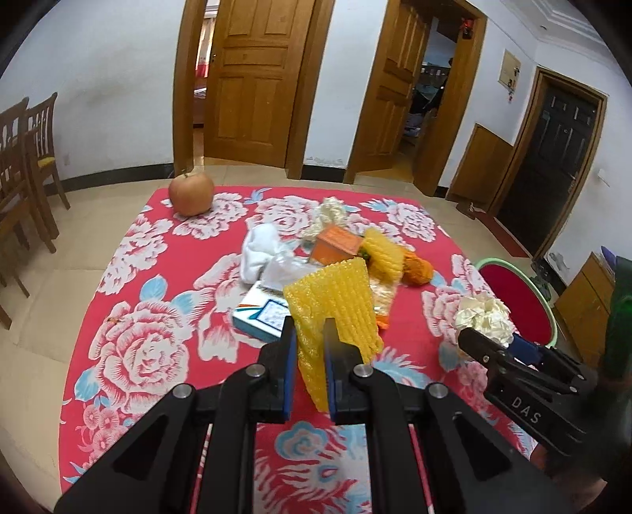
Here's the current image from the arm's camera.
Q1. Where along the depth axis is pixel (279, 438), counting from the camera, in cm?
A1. That's 14.2cm.

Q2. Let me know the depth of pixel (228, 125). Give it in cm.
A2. 172.3cm from the camera.

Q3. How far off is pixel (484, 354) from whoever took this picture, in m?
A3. Roughly 0.129m from the viewpoint.

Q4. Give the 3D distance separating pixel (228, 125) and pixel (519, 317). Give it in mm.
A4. approx 2191mm

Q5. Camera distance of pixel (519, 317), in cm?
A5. I'd estimate 41.5cm.

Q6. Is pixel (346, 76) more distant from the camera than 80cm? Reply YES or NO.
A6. YES

